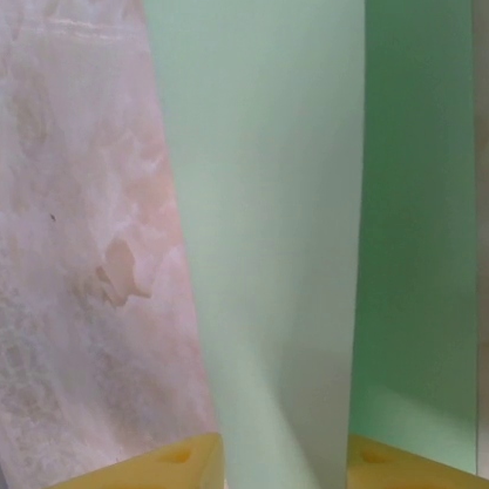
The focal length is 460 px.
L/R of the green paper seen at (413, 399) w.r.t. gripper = right
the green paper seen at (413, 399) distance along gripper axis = 13 mm
